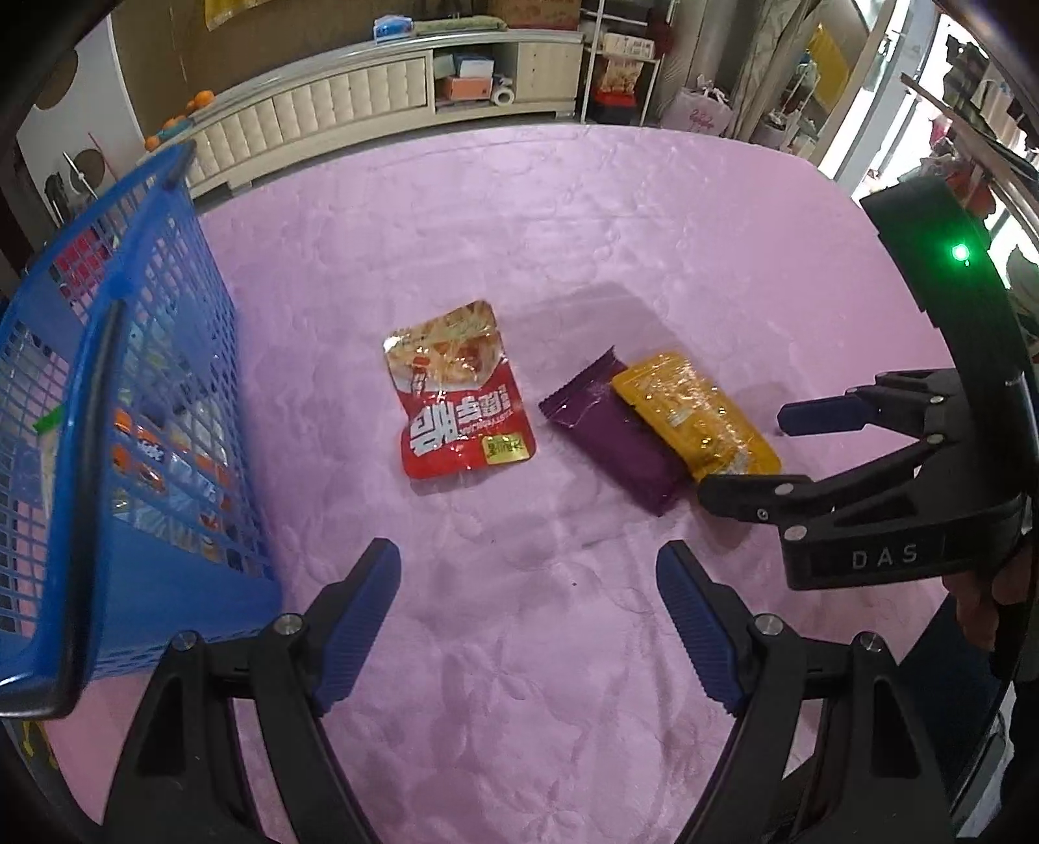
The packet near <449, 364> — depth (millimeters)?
187 millimeters

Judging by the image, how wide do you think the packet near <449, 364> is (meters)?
0.055 meters

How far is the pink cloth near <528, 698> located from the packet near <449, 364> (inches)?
6.0 inches

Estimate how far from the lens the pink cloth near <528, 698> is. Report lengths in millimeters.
133 millimeters

